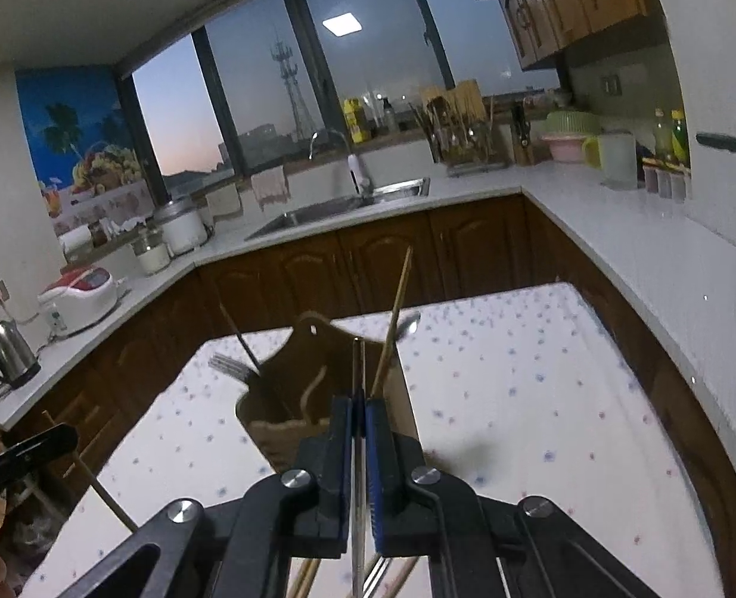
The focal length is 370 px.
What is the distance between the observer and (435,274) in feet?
4.560

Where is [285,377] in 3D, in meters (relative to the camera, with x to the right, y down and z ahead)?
(-0.082, 0.078, 0.355)

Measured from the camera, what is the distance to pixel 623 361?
1.248 ft

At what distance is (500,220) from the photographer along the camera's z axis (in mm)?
1247

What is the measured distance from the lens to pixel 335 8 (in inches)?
61.81

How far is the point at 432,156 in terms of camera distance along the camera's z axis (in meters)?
1.524

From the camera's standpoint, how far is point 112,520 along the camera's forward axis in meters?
0.346

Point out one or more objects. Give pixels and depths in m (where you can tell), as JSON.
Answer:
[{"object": "sink", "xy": [346, 206]}, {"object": "holder", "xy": [307, 361], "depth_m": 0.345}, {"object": "thin metal chopstick", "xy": [358, 528]}, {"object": "kettle", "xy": [9, 352]}]

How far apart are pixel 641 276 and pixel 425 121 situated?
1.277 metres

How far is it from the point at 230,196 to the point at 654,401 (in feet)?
6.923

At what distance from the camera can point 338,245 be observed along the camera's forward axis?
4.631ft

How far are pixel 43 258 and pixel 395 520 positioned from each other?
191.8 centimetres

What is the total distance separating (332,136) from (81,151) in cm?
151.9

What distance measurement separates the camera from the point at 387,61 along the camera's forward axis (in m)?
1.673

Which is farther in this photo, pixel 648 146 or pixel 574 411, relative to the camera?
pixel 648 146

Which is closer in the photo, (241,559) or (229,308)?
(241,559)

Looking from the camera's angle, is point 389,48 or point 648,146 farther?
point 389,48

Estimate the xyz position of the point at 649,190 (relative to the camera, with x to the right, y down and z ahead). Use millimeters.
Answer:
(792, -311, 774)
